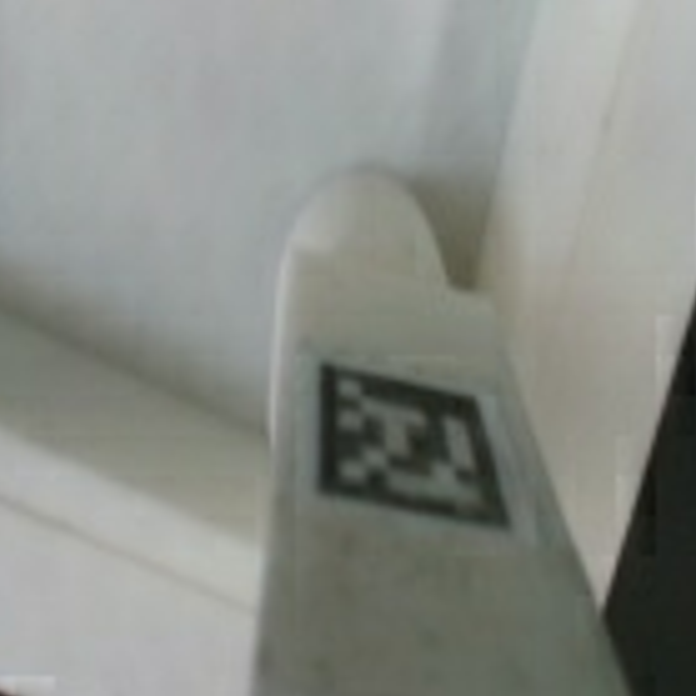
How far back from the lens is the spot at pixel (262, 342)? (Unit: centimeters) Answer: About 14.9 cm
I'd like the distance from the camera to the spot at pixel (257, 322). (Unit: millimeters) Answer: About 148 mm
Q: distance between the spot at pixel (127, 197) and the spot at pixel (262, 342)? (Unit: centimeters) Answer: About 2.8 cm
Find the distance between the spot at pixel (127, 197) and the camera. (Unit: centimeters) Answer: About 14.3 cm
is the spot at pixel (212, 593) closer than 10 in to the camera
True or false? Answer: True
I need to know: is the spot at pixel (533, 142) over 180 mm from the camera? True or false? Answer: False
